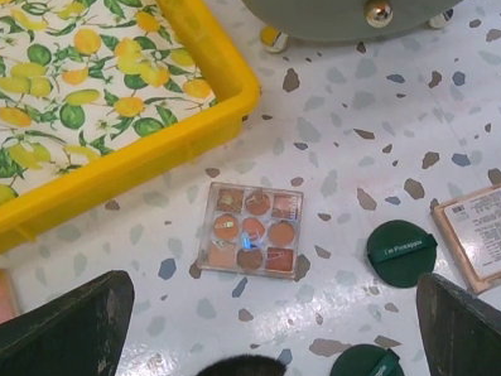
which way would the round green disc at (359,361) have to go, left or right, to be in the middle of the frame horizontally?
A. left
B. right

A

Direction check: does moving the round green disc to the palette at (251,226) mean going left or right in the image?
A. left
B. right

A

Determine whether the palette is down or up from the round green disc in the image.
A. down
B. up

B

